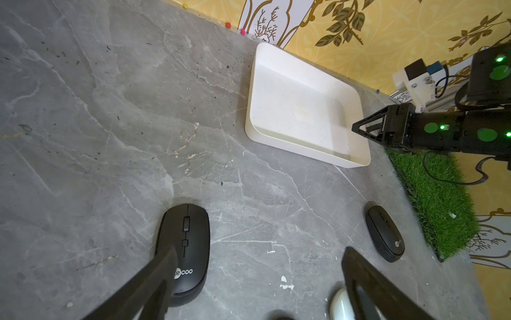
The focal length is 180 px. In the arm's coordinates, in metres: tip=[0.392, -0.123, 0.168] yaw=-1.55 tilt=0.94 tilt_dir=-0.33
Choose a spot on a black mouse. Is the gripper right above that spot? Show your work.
Black mouse: at (183, 246)
Where the gripper would land: (207, 245)
Error right in the picture ≈ -0.027 m
Error up in the picture ≈ 0.000 m
Picture right, in the arm's axes = (cos(yaw), sin(yaw)) = (cos(-1.55), sin(-1.55)) = (0.021, -1.000)
Picture up, in the arm's axes = (-sin(yaw), cos(yaw)) = (1.000, 0.021)
Move = error right × picture right + error up × picture up = -0.027 × (0.021, -1.000) + 0.000 × (1.000, 0.021) = (-0.001, 0.027) m
Target = tip + move = (0.392, -0.123) + (-0.001, 0.027) = (0.391, -0.096) m
Distance to move = √((-0.001)² + 0.027²) = 0.027 m
Lined up (within 0.02 m)? 0.027 ≥ 0.02, so no
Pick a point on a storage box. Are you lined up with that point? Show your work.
Storage box: at (301, 111)
Where the gripper would land: (207, 245)
Error right in the picture ≈ 0.184 m
Error up in the picture ≈ 0.243 m
Picture right, in the arm's axes = (cos(yaw), sin(yaw)) = (cos(-1.55), sin(-1.55)) = (0.021, -1.000)
Picture up, in the arm's axes = (-sin(yaw), cos(yaw)) = (1.000, 0.021)
Move = error right × picture right + error up × picture up = 0.184 × (0.021, -1.000) + 0.243 × (1.000, 0.021) = (0.247, -0.179) m
Target = tip + move = (0.392, -0.123) + (0.247, -0.179) = (0.639, -0.302) m
Distance to move = √(0.247² + (-0.179)²) = 0.305 m
Lined up (within 0.02 m)? 0.305 ≥ 0.02, so no
